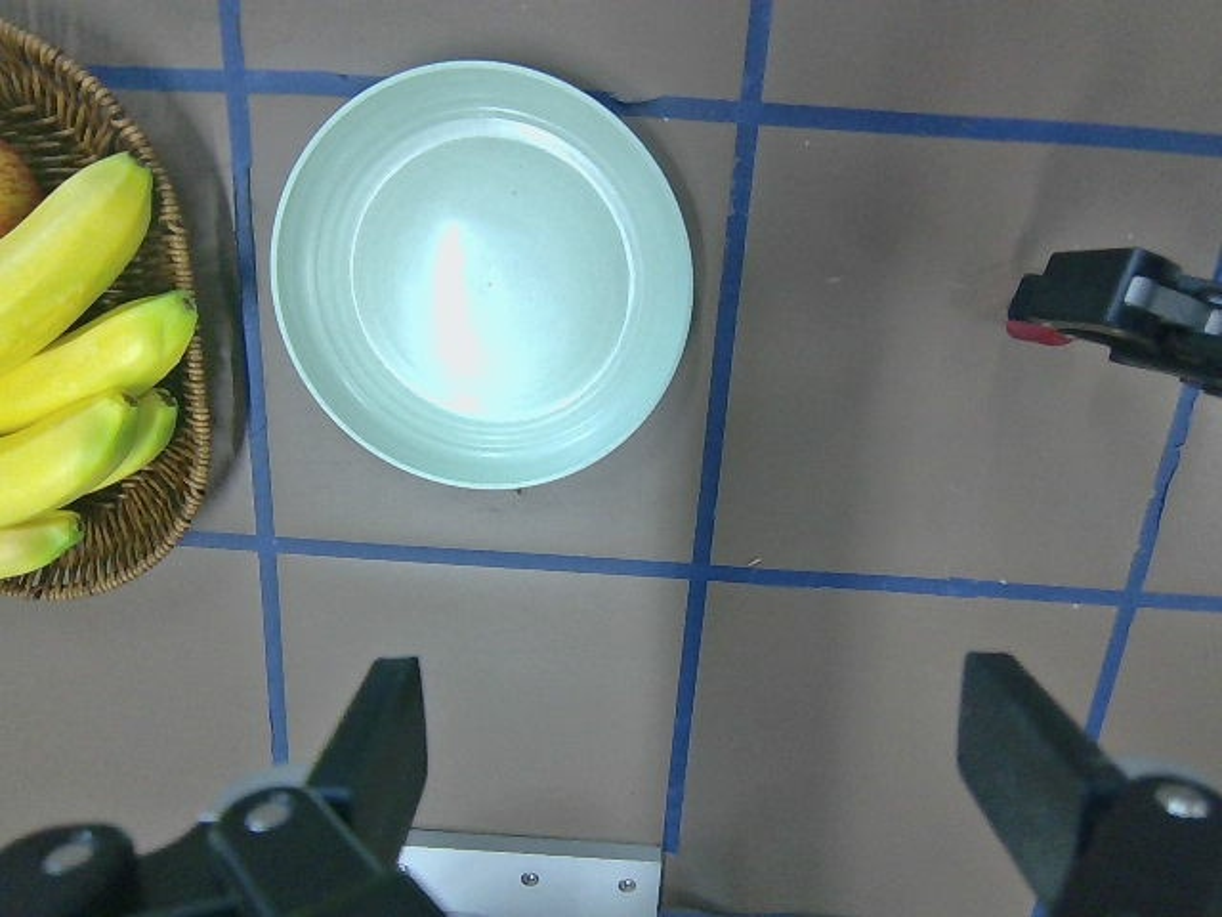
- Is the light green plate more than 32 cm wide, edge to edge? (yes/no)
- No.
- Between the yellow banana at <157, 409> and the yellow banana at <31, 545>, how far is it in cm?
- 9.4 cm.
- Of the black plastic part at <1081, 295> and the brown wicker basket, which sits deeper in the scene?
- The brown wicker basket.
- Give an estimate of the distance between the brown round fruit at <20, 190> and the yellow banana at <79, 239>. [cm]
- 5.1 cm.
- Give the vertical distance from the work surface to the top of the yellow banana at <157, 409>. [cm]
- 5.7 cm.
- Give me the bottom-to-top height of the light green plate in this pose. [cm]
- 2.3 cm.
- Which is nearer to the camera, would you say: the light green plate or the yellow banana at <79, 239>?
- The yellow banana.
